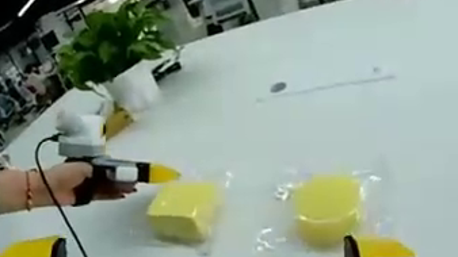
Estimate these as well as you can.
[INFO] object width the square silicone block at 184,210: 9.6 cm
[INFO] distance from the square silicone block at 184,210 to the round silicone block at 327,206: 17.5 cm
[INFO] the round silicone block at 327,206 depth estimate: 26.0 cm
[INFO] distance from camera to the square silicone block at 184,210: 34.7 cm
